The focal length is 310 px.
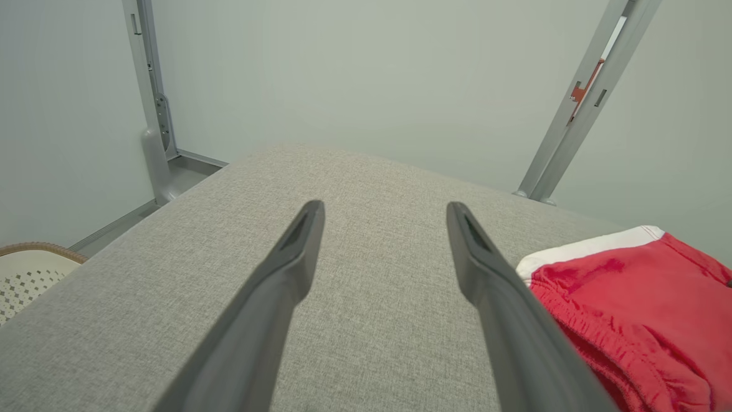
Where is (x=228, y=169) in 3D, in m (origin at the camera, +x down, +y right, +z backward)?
(-0.048, -0.177, -0.395)

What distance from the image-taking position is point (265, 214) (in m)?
0.303

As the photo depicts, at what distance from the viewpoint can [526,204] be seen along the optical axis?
401 millimetres

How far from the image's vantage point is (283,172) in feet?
1.238

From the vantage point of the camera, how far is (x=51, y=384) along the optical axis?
6.52 inches

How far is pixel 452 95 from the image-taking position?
2.112ft

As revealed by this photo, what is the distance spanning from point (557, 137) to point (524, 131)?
71 mm

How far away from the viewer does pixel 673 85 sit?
523 millimetres

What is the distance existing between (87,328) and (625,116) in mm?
843

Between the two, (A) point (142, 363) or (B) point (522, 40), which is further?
(B) point (522, 40)

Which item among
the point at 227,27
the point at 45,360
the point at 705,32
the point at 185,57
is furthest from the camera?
the point at 185,57

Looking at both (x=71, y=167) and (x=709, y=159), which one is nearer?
(x=71, y=167)

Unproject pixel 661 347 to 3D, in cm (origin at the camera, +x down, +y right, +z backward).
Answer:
(9.9, 20.6, -19.8)

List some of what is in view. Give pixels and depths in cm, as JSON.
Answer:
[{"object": "pale plain wall", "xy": [377, 73], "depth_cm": 66.1}]

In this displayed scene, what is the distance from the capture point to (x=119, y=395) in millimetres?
166

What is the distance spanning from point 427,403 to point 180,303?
17.7cm

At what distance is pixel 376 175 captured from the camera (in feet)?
1.311

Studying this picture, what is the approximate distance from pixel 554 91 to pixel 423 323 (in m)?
0.593
